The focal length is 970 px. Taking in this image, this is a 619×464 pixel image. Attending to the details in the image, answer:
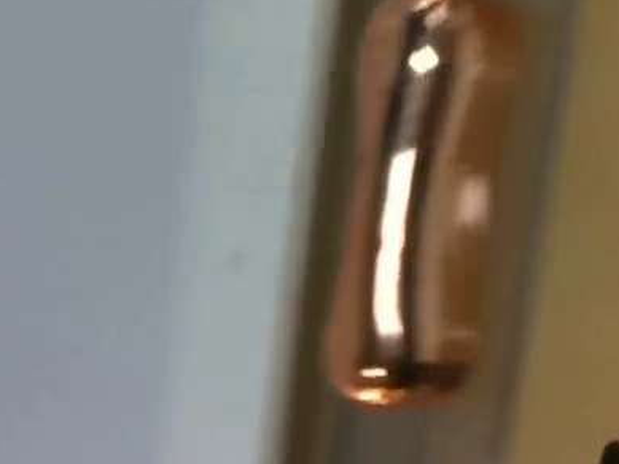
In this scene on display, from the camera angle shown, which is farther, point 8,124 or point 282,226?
point 282,226

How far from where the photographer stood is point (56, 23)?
34.9 cm

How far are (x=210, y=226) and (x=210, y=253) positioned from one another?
0.51 inches

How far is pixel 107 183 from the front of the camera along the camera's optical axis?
0.383 meters

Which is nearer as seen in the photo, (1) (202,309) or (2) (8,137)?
(2) (8,137)

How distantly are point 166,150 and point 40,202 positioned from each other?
0.175ft

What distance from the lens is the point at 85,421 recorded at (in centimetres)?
42.3

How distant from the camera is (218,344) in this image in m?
0.441

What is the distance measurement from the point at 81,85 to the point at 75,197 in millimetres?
45

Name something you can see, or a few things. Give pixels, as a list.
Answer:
- shiny copper handle (419, 193)

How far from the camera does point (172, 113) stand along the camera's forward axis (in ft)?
1.260

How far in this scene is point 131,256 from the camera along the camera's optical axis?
40.1 cm

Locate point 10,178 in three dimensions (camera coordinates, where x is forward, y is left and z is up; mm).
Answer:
(363, 112, 20)

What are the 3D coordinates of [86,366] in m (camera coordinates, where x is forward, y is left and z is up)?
(0.412, 0.095, -0.057)

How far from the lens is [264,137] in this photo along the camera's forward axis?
1.341ft

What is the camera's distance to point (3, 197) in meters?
0.364
